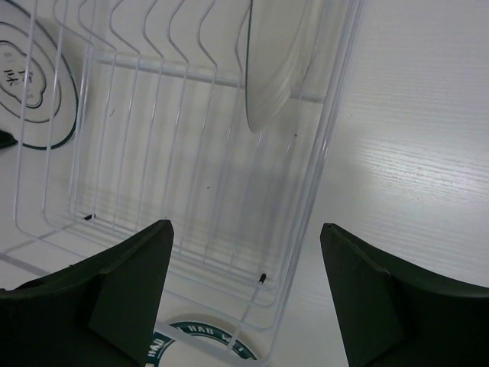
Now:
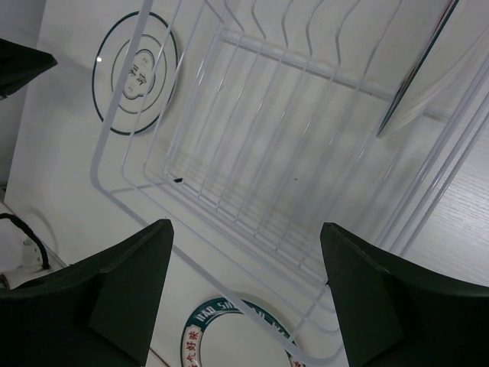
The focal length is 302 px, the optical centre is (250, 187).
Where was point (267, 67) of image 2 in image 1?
[150, 81]
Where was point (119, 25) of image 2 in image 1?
out of view
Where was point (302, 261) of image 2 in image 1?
[231, 264]
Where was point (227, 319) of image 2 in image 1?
[173, 348]
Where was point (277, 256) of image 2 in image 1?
[207, 266]
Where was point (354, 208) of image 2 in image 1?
[266, 200]
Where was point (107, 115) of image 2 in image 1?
out of view
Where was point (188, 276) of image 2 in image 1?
hidden
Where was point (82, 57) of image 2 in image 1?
out of view
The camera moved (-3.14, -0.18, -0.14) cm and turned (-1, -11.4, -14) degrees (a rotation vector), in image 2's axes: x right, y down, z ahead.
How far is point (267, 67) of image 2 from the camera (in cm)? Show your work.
Same point in image 1: (150, 81)
Lens distortion: small
Corrected for the turn = (150, 81) rotated by (1, 11.4, 14) degrees = (240, 66)
Disparity in x = 240 − 267 = -27 px
Pixels from centre = 240 − 250 = -10 px
Depth = (focal length × move right − pixels from centre × move ahead) ÷ disparity = (302 × (-3.14) − (-10) × (-0.14)) ÷ (-27) = (-948.28 − 1.4) ÷ (-27) = -949.68 ÷ (-27) = 35.2 cm
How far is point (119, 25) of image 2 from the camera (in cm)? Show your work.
Same point in image 1: out of view, so can't triangulate
Depth by eye ≈ 47.8 cm
